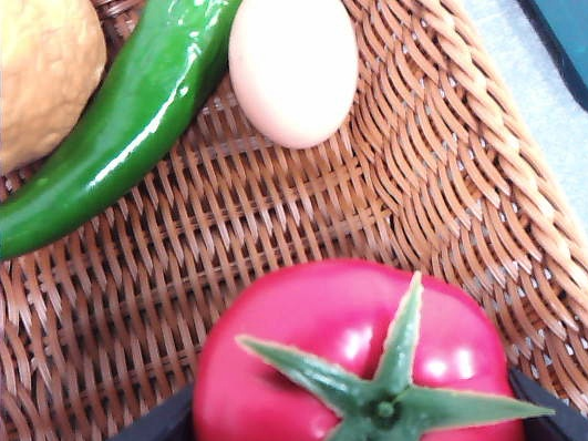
From the end effector fingertips to the egg @ (292, 52) it is 10.9cm.
The approach depth from the fingertips to the brown wicker basket @ (433, 182) is about 6.1cm.
The gripper's remaining advance to be level with the green pepper @ (169, 65) is 8.0cm.
Right now, the green five-pointed stem @ (387, 412) is 3.6cm from the gripper tips.
